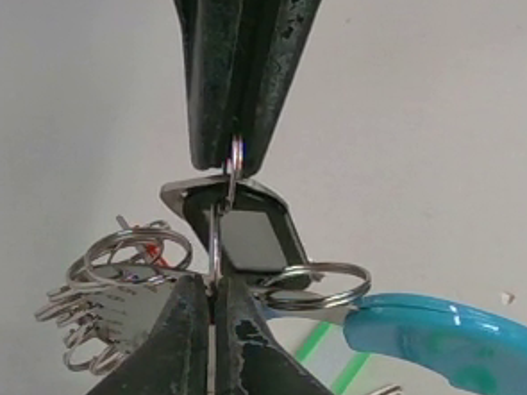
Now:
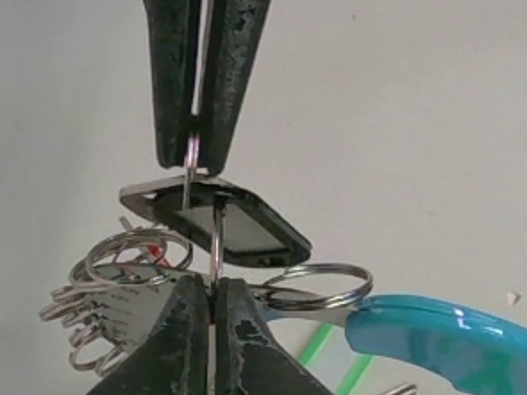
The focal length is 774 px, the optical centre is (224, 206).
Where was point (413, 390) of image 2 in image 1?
[399, 390]
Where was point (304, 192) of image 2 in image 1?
[299, 193]
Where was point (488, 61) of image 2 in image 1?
[481, 63]
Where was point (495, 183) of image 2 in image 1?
[489, 184]
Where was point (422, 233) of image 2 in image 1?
[416, 234]
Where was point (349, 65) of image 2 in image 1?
[343, 67]
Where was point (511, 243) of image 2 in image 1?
[505, 244]
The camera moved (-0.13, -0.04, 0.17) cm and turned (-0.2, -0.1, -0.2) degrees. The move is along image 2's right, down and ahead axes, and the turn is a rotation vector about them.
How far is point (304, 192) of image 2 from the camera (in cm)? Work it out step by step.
In image 1: (299, 193)
Lens distortion: small
Without the rotation = (299, 193) rotated by (0.2, 0.1, 0.2) degrees = (300, 191)
Shift in x = 300 - 304 = -4 px, too small to triangulate
Estimated depth ≈ 33.2 cm
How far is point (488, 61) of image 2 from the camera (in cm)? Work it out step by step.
In image 1: (481, 63)
Lens distortion: small
Without the rotation = (481, 63) rotated by (0.2, 0.1, 0.2) degrees = (483, 61)
Shift in x = 483 - 488 = -5 px, too small to triangulate
Estimated depth ≈ 34.5 cm
